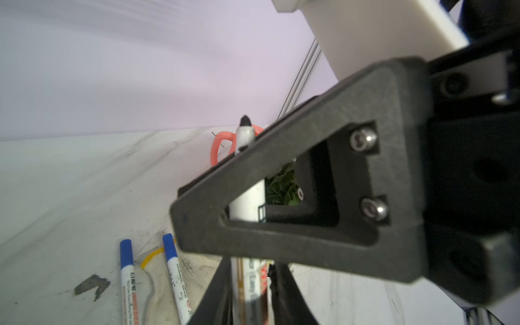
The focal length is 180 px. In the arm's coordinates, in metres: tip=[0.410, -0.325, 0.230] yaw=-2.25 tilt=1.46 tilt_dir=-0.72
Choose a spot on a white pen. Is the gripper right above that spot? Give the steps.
White pen: pixel (252, 281)
Spot straight below the gripper: (253, 265)
Gap right in the image ~ -0.006 m
Gap up in the image ~ -0.015 m
Image right, in the arm's axes = (cos(yaw), sin(yaw)) = (cos(-2.25), sin(-2.25)) = (-0.628, -0.778)
Image up, in the arm's axes = (-sin(yaw), cos(yaw)) = (0.778, -0.628)
Move = gap right * image right + gap up * image up = -0.006 * (-0.628, -0.778) + (-0.015) * (0.778, -0.628) = (-0.008, 0.014) m
Goal = tip + move = (0.410, -0.325) + (-0.008, 0.014) = (0.402, -0.311) m
Length of the move = sqrt((-0.008)**2 + 0.014**2) = 0.016 m
Lined up (within 0.02 m)? 0.016 < 0.02, so yes
